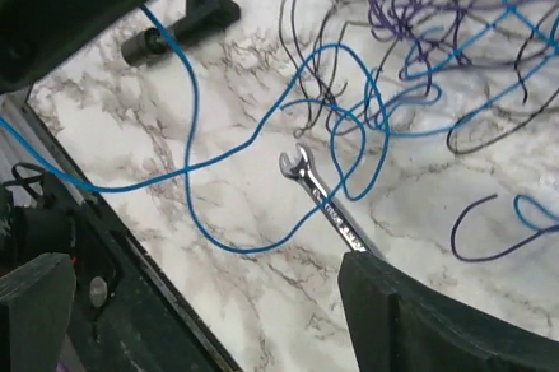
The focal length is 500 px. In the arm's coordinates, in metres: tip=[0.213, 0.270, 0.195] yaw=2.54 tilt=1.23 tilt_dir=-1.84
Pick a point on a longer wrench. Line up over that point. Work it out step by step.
Longer wrench: pixel (301, 168)
Going straight down, the gripper lands at: (435, 281)
Gap right in the image: about -0.083 m
Gap up in the image: about 0.081 m
Image right, in the arm's axes = (cos(yaw), sin(yaw)) = (cos(2.54), sin(2.54)) = (-0.824, 0.566)
Image up, in the arm's axes = (-sin(yaw), cos(yaw)) = (-0.566, -0.824)
Move = gap right * image right + gap up * image up = -0.083 * (-0.824, 0.566) + 0.081 * (-0.566, -0.824) = (0.023, -0.114) m
Target = tip + move = (0.213, 0.270) + (0.023, -0.114) = (0.236, 0.156) m
Distance to move = sqrt(0.023^2 + (-0.114)^2) = 0.116 m
Lined up before moving (within 0.02 m)? 0.116 >= 0.02, so no
